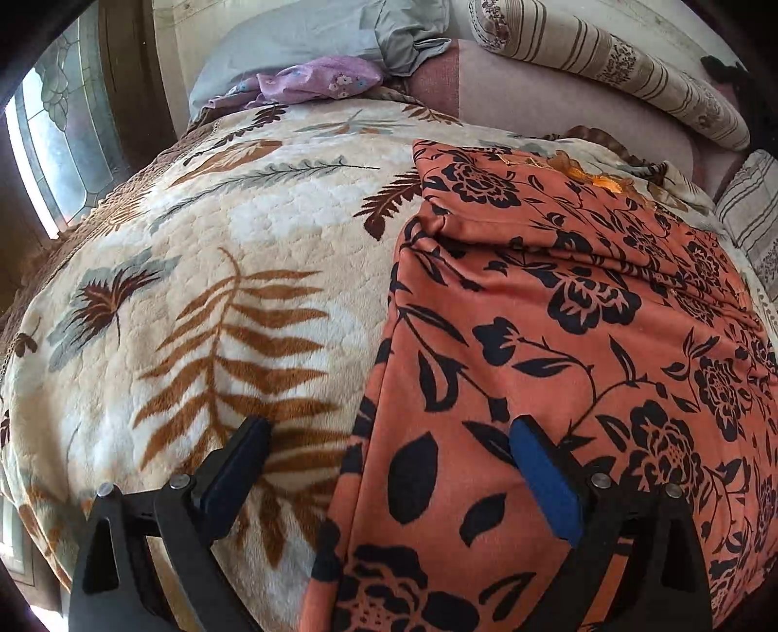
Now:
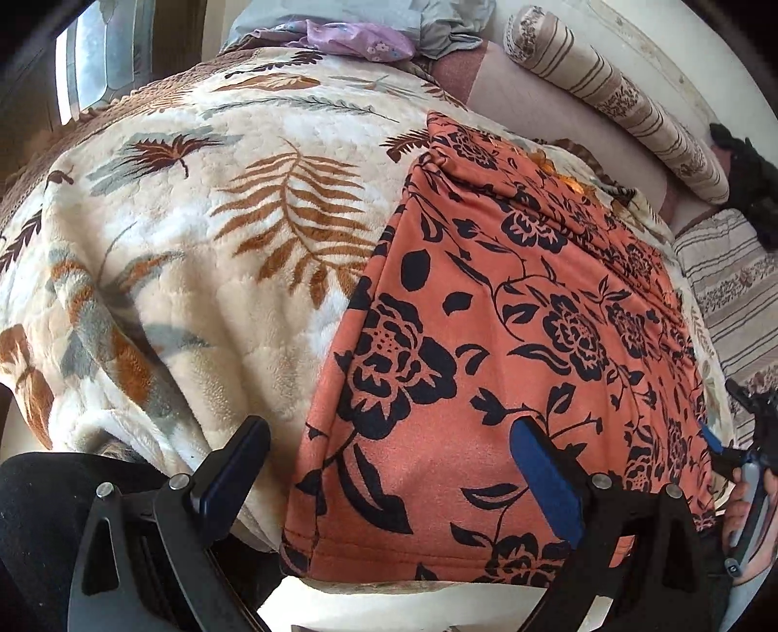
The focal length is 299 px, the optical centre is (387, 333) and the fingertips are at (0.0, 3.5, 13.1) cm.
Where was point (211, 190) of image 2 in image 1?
[133, 378]
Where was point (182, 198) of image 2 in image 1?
[110, 393]
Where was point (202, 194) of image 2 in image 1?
[124, 386]
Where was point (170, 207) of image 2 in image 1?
[104, 405]
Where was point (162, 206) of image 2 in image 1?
[99, 398]
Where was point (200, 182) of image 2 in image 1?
[124, 363]
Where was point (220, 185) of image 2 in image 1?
[143, 364]
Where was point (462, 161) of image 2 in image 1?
[470, 209]
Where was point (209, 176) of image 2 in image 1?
[134, 349]
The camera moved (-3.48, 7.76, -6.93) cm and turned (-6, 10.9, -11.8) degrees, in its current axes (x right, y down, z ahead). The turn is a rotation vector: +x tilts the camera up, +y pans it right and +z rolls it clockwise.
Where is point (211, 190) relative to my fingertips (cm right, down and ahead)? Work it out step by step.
Match in image 1: (133, 378)
Lens distortion: too large to triangulate
Depth by eye: about 15.6 cm
Right of the camera: about -11.7 cm
Down from the camera: about -9.5 cm
From the fingertips = (right, down, depth) - fingertips = (-11.7, -9.5, 15.6) - (0.0, 3.5, 13.1) = (-11.7, -13.0, 2.5) cm
Between the fingers? no
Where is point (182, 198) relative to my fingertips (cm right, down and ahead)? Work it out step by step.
Match in image 1: (110, 393)
Lens distortion: too large to triangulate
Depth by eye: about 14.7 cm
Right of the camera: about -13.5 cm
Down from the camera: about -8.9 cm
From the fingertips = (right, down, depth) - fingertips = (-13.5, -8.9, 14.7) - (0.0, 3.5, 13.1) = (-13.5, -12.4, 1.6) cm
Between the fingers? no
